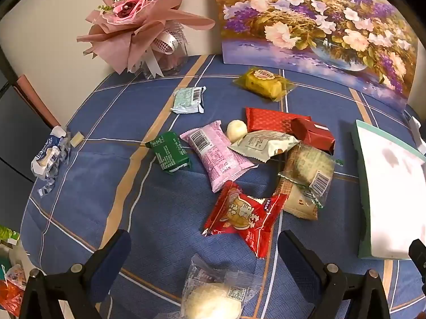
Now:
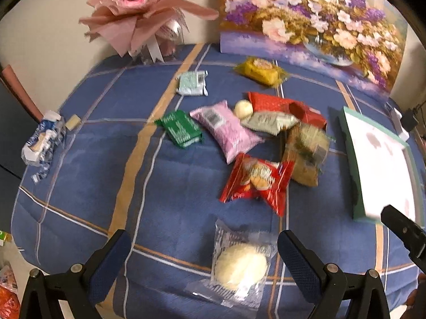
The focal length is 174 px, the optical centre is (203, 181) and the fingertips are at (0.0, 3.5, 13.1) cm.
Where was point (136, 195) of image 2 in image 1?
[123, 219]
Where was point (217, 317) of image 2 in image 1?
out of view
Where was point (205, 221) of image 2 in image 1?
[185, 253]
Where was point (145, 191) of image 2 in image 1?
[131, 216]
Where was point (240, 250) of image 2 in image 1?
[209, 292]
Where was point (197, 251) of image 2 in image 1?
[174, 281]
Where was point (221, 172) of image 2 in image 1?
[206, 201]
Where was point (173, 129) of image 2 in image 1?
[159, 154]
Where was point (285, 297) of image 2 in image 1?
out of view
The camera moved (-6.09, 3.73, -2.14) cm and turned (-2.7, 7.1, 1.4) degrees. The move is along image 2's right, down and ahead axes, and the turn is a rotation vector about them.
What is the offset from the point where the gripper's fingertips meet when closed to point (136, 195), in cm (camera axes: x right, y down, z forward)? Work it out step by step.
Same point in image 1: (123, 219)
Lens distortion: too large to triangulate
Depth by eye: about 30.1 cm
Right of the camera: about -12.3 cm
Down from the camera: about 2.6 cm
Offset = (right, down, depth) - fingertips = (-12.3, 2.6, 30.1) - (0.0, 3.5, 13.1) = (-12.3, -0.9, 17.0) cm
If I closed now, would that point be between the fingertips? no
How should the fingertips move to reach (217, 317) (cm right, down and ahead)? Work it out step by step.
Same point in image 1: out of view, so can't triangulate
Depth by eye: about 21.2 cm
Right of the camera: about 2.3 cm
Down from the camera: about 21.7 cm
Offset = (right, down, depth) - fingertips = (2.3, 21.7, 21.2) - (0.0, 3.5, 13.1) = (2.3, 18.2, 8.1) cm
If I closed now, would that point be between the fingertips? no
